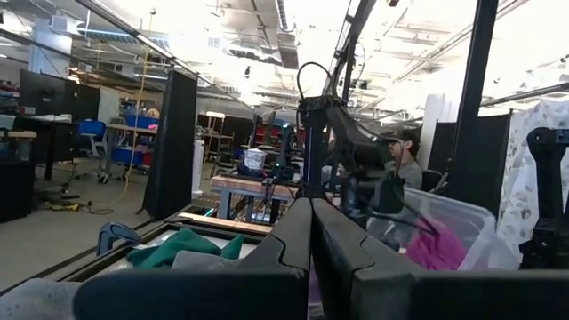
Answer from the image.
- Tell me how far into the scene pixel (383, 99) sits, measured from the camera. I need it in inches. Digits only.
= 206.2
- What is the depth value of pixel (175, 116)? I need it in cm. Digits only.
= 355.4
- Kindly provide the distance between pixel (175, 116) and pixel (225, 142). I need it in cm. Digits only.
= 201.5
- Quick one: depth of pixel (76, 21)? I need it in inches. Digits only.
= 198.5
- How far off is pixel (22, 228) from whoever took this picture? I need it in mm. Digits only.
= 2846
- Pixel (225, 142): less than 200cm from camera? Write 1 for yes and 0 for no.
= 0
